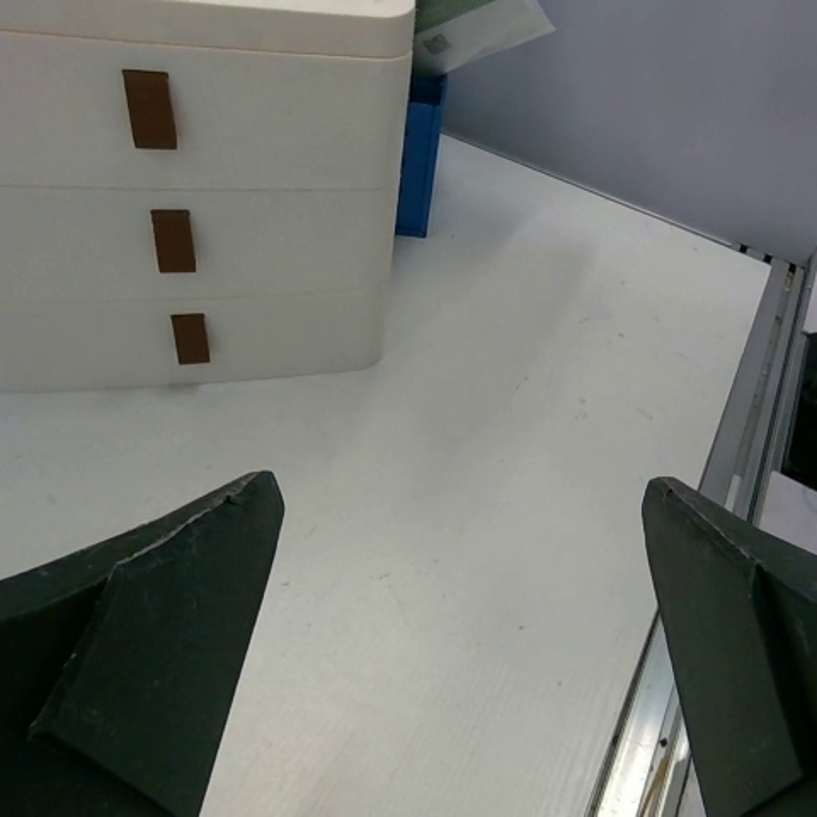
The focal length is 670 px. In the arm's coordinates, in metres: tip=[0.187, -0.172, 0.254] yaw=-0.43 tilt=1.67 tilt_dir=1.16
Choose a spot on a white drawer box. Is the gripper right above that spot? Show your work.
White drawer box: pixel (28, 245)
Going straight down, the gripper lands at: (389, 801)
Offset right in the image ≈ -0.234 m
Offset up in the image ≈ 0.230 m
Image right, in the arm's axes = (cos(yaw), sin(yaw)) = (cos(-0.43), sin(-0.43)) = (0.909, -0.417)
Image up, in the arm's axes = (-sin(yaw), cos(yaw)) = (0.417, 0.909)
Move = offset right × image right + offset up × image up = -0.234 × (0.909, -0.417) + 0.230 × (0.417, 0.909) = (-0.117, 0.307) m
Goal = tip + move = (0.187, -0.172) + (-0.117, 0.307) = (0.070, 0.135) m
Distance to move = √((-0.117)² + 0.307²) = 0.329 m
Lined up (within 0.02 m)? 0.329 ≥ 0.02, so no
